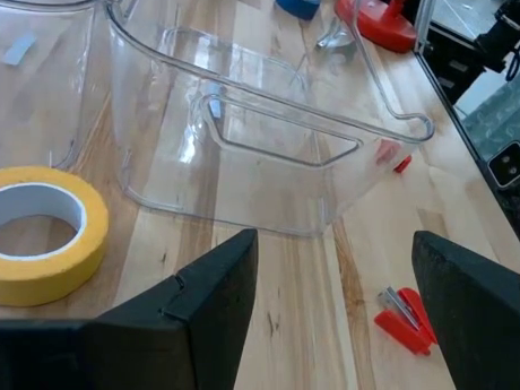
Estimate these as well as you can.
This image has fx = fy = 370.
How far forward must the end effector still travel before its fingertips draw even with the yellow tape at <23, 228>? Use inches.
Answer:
2.8
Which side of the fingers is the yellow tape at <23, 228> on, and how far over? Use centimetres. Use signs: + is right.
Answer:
-15.5
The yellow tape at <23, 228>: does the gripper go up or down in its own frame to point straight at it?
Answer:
down
